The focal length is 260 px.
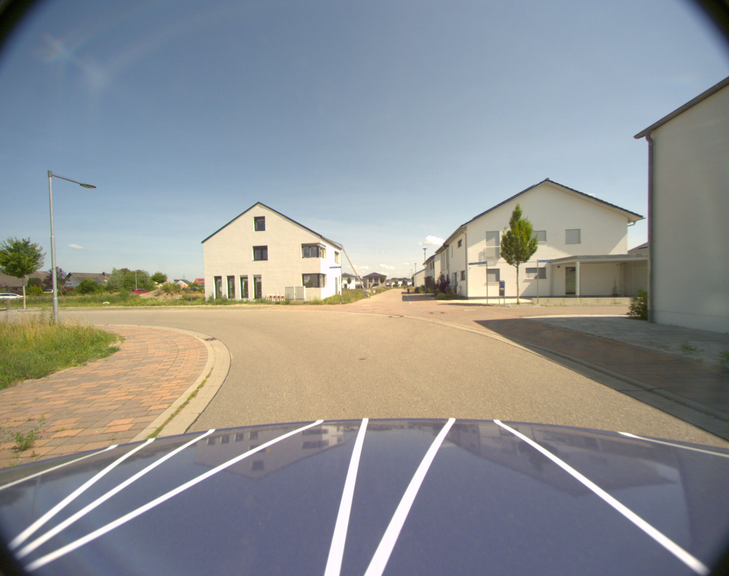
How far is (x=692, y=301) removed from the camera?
6.86 m

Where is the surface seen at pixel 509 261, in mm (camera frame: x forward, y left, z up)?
(16429, -9197, 1897)

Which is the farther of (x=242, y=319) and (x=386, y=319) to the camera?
(x=242, y=319)

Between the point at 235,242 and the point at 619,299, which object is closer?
the point at 619,299

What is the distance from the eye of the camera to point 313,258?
23710mm

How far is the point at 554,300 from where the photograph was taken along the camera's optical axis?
56.6 ft

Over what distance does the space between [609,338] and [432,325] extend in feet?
16.7

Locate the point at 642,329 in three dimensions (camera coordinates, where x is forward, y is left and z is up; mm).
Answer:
(7759, -8386, -1161)

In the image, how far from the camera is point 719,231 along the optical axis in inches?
246

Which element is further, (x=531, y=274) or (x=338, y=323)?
(x=531, y=274)

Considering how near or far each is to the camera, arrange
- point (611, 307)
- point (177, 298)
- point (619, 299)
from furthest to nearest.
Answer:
1. point (177, 298)
2. point (619, 299)
3. point (611, 307)

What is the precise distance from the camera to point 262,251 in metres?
24.7

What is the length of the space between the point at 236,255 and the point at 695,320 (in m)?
28.2

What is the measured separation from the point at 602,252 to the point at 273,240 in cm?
2725

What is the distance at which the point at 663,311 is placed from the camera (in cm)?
762

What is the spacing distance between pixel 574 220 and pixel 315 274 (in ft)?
70.7

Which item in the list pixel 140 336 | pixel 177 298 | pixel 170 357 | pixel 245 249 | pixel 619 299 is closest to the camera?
pixel 170 357

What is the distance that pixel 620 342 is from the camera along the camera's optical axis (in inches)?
248

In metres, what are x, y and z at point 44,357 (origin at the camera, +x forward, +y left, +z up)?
(5.54, 6.96, -1.44)

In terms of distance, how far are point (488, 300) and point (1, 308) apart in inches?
1720

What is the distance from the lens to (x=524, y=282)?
20.4 meters

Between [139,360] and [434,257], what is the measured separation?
40.0 meters

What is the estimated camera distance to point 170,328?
1159 cm
